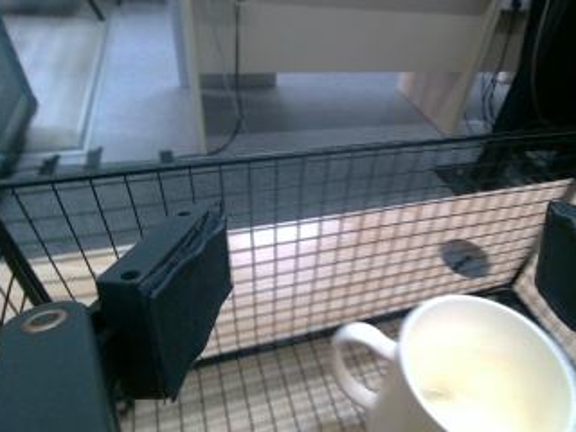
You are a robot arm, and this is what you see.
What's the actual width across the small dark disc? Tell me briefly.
Just about 4.6 cm.
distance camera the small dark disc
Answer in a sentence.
That's 37.6 cm.
